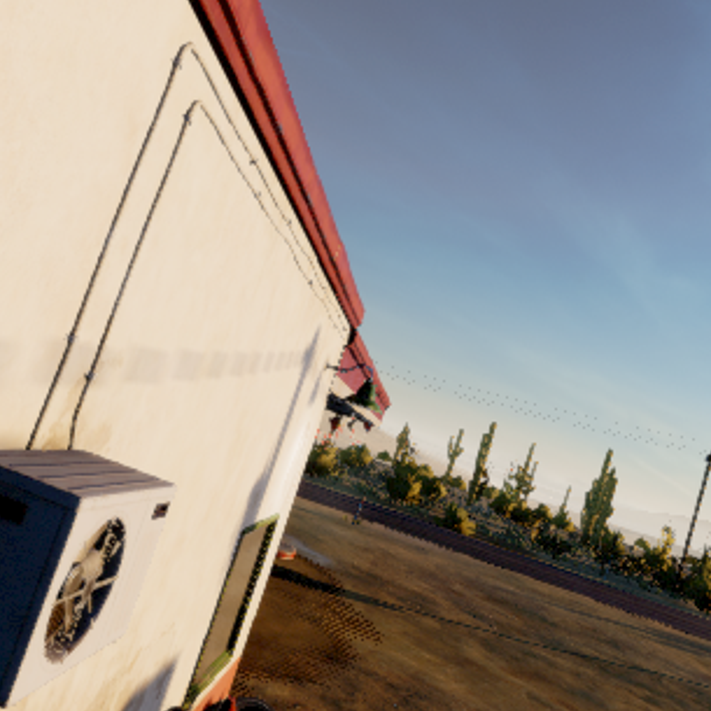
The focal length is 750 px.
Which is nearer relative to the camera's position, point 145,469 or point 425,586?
point 145,469

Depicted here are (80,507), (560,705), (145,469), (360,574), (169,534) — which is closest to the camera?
(80,507)

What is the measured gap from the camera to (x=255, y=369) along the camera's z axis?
499cm

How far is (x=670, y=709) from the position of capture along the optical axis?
16961mm

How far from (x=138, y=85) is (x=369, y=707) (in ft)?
34.1

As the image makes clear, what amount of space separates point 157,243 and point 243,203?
0.93 metres

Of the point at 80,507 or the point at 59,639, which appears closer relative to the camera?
the point at 80,507

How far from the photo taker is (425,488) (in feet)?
192

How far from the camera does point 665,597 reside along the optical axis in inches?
1582

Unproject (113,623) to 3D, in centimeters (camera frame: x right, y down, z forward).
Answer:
(-80, 86, 240)

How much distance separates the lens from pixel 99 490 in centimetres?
201

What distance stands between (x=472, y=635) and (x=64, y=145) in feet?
58.1

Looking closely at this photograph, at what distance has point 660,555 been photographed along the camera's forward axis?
6032 centimetres

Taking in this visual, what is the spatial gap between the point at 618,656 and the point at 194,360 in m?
20.3

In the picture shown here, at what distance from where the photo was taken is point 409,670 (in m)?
13.4

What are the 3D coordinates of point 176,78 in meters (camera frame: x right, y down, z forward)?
(-0.62, -0.95, 2.47)

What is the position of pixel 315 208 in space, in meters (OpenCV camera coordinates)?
(-0.28, -0.97, 4.85)

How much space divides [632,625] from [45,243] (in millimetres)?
27864

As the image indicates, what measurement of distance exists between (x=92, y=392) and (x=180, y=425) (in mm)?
1158

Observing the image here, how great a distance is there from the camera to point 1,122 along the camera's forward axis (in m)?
1.72

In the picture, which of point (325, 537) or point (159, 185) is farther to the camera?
point (325, 537)

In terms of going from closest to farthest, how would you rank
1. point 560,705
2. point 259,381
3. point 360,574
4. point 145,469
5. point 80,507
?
point 80,507, point 145,469, point 259,381, point 560,705, point 360,574

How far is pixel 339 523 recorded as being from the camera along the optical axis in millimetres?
27265
